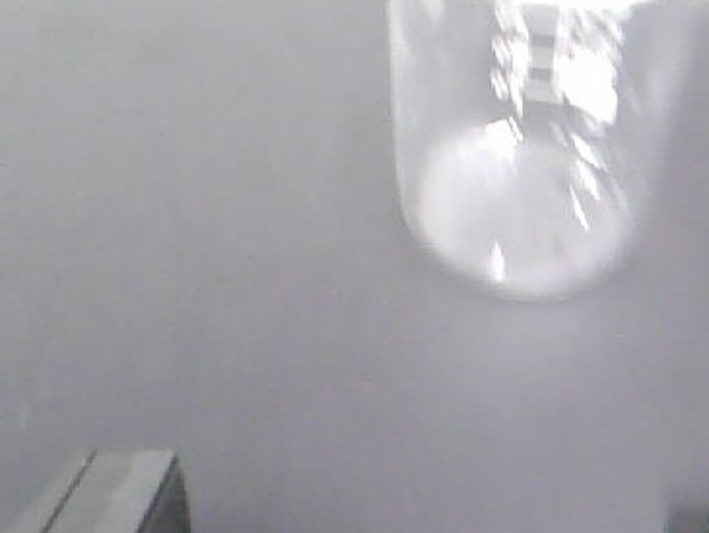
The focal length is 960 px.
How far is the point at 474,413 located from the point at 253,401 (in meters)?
0.03

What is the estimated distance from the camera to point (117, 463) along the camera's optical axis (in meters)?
0.11

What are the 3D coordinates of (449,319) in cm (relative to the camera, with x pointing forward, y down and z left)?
(14.4, 0.8, -1.4)

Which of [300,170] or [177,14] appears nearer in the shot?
[300,170]

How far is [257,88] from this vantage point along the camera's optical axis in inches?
7.30

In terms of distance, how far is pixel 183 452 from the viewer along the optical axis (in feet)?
0.43

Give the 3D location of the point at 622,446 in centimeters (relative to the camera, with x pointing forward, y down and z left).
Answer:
(12.7, 2.4, -3.6)

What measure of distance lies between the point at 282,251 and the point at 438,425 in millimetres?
41

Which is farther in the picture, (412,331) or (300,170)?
(300,170)

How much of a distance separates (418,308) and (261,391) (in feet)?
0.09

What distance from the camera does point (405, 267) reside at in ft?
0.50

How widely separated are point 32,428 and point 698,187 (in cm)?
11.0

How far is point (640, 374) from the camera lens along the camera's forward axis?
135 millimetres

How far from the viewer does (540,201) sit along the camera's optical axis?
159 mm

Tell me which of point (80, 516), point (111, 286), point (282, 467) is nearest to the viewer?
point (80, 516)

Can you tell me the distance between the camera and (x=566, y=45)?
0.14 m

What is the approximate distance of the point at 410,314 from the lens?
145mm

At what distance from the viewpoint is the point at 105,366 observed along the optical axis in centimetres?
14.3

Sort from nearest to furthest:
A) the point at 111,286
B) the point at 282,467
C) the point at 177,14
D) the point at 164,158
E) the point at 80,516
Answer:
the point at 80,516
the point at 282,467
the point at 111,286
the point at 164,158
the point at 177,14

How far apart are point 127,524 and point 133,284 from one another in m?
0.06

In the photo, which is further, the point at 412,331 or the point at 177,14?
the point at 177,14

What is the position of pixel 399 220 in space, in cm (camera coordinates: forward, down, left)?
(15.8, -0.8, -0.7)

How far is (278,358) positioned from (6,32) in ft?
0.34
